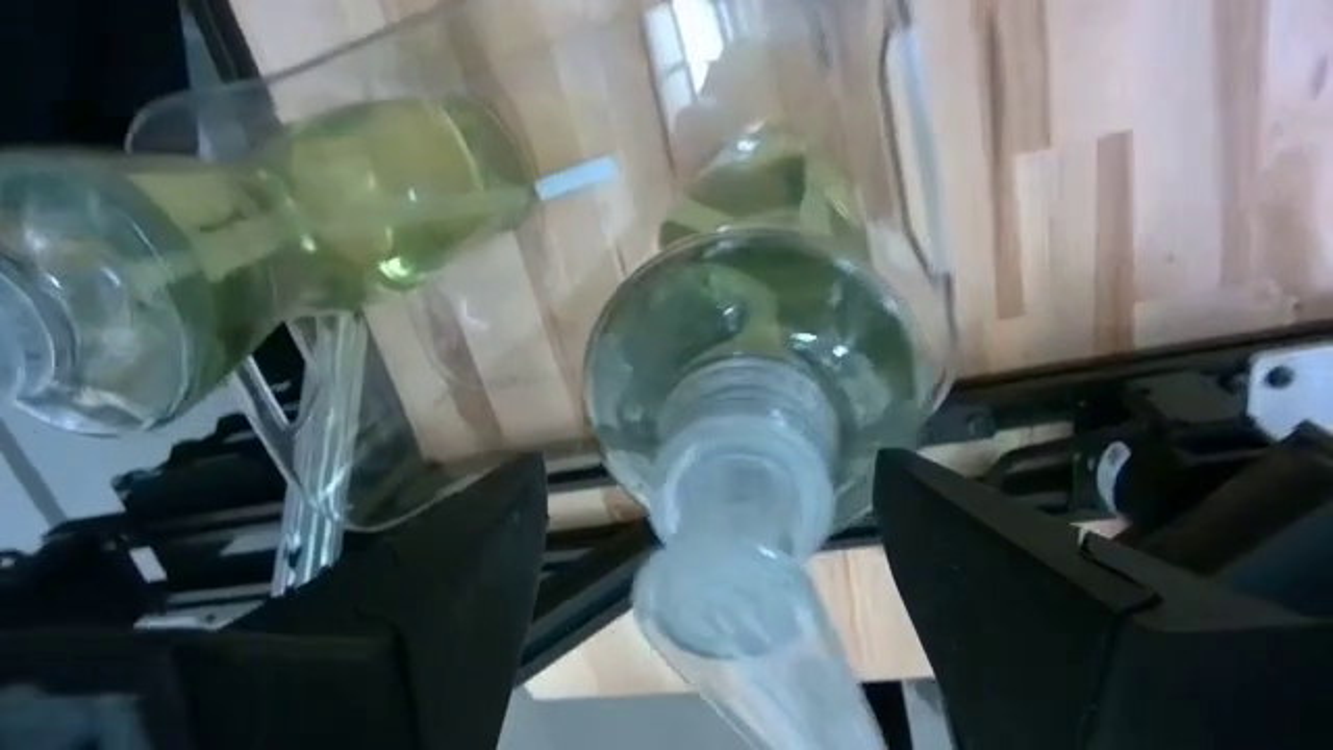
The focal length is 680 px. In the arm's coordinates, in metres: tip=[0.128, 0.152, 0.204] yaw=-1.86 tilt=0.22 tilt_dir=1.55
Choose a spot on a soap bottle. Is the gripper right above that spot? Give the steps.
Soap bottle: pixel (752, 365)
Where the gripper would land: (728, 485)
Gap right in the image ≈ 0.001 m
Gap up in the image ≈ 0.012 m
Image right, in the arm's axes = (cos(yaw), sin(yaw)) = (cos(-1.86), sin(-1.86)) = (-0.285, -0.958)
Image up, in the arm's axes = (-sin(yaw), cos(yaw)) = (0.958, -0.285)
Move = gap right × image right + gap up × image up = 0.001 × (-0.285, -0.958) + 0.012 × (0.958, -0.285) = (0.011, -0.004) m
Target = tip + move = (0.128, 0.152) + (0.011, -0.004) = (0.139, 0.148) m
Length of the move = √(0.011² + (-0.004)²) = 0.012 m
Lined up (within 0.02 m)? 0.012 < 0.02, so yes
